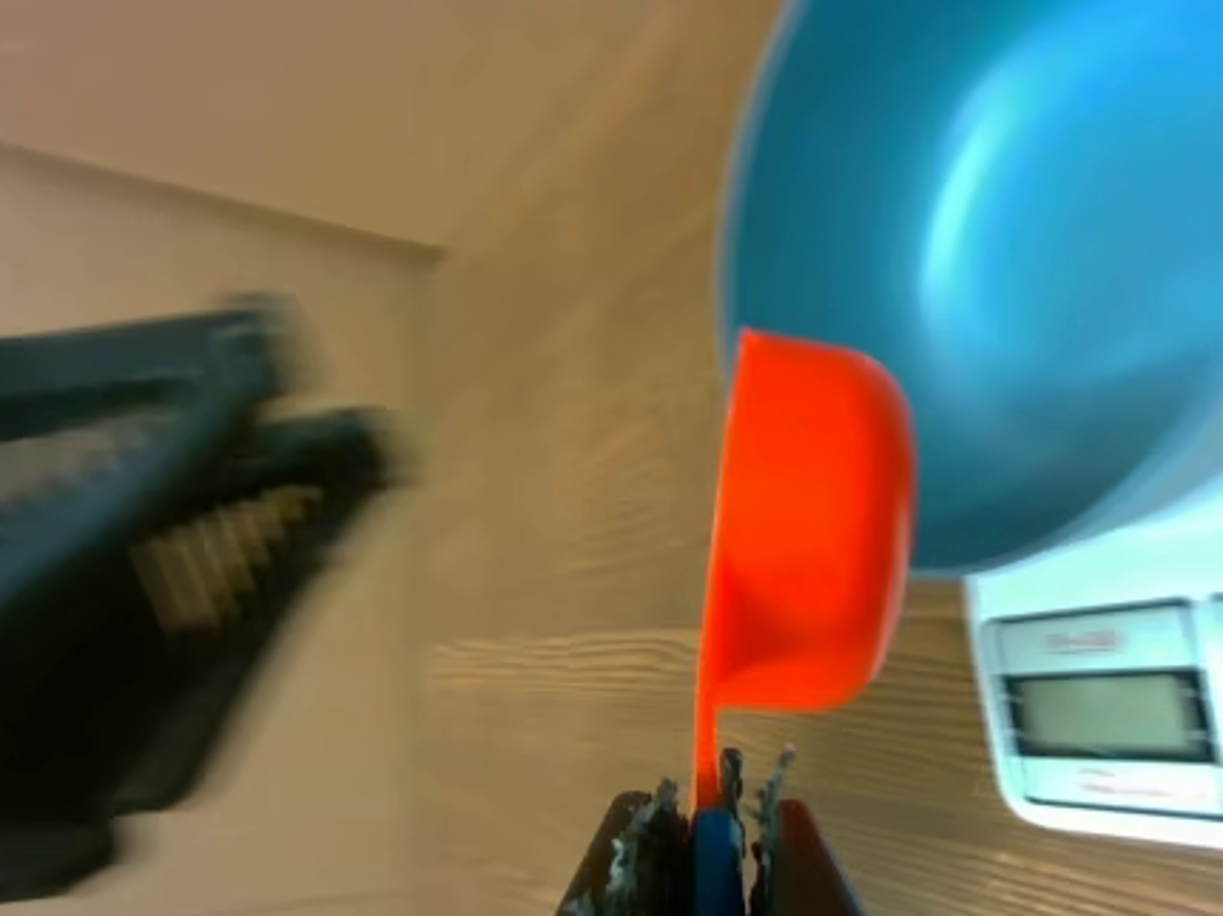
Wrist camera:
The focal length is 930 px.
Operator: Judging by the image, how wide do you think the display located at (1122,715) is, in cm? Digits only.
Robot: 2.1
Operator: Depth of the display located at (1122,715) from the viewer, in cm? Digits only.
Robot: 24.6
